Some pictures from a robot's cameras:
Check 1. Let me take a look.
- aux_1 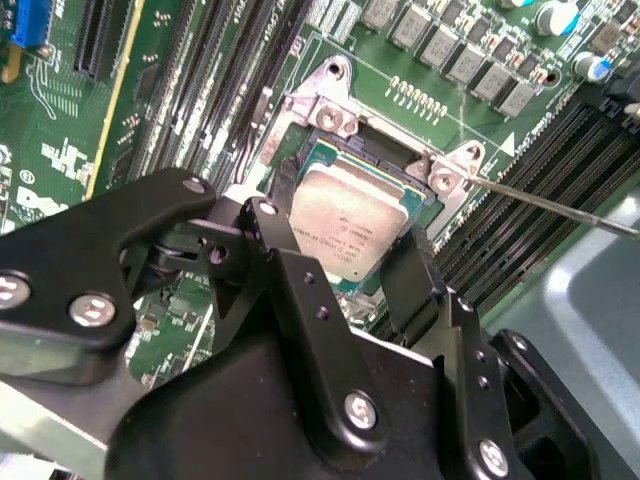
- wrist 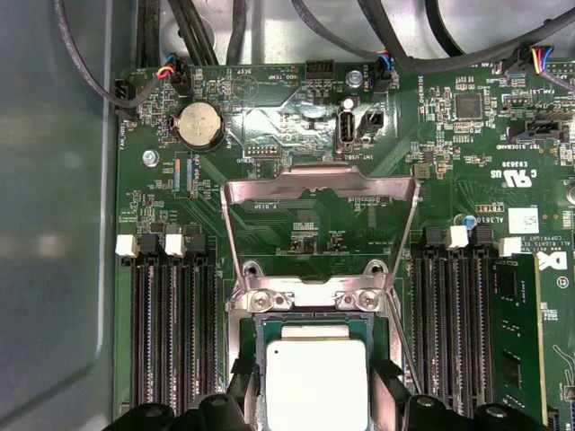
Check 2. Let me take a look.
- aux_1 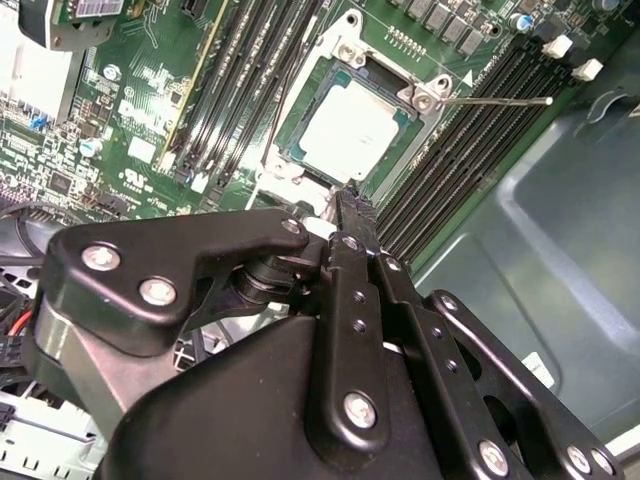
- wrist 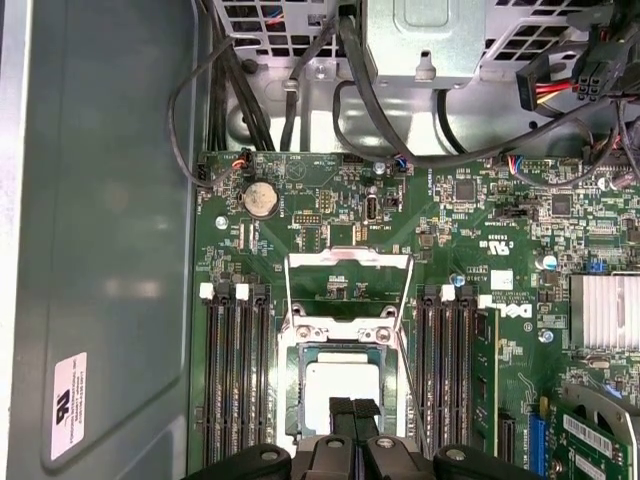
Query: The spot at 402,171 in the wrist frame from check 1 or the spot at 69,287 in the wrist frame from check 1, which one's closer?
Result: the spot at 69,287 in the wrist frame from check 1
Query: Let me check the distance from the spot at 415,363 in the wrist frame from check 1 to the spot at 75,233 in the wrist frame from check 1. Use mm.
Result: 151 millimetres
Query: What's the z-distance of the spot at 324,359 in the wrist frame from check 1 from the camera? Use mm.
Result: 147 millimetres
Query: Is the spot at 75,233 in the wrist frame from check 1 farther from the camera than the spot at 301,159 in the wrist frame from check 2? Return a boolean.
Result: false
